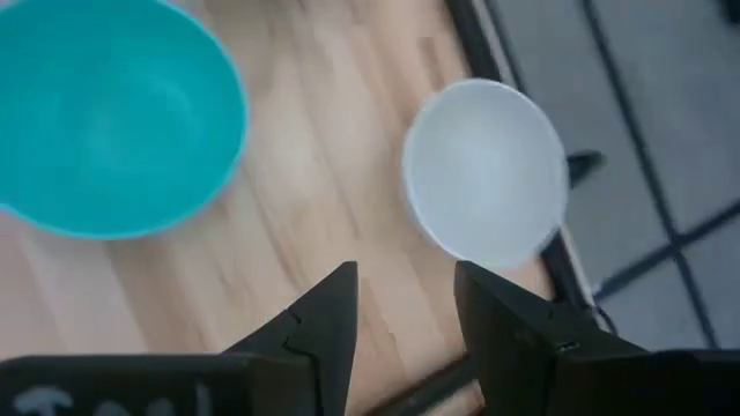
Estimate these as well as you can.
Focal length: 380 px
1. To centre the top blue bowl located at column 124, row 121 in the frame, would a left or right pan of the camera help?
left
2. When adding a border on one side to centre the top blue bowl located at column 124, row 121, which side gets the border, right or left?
left
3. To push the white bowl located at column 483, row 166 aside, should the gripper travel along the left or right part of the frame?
right
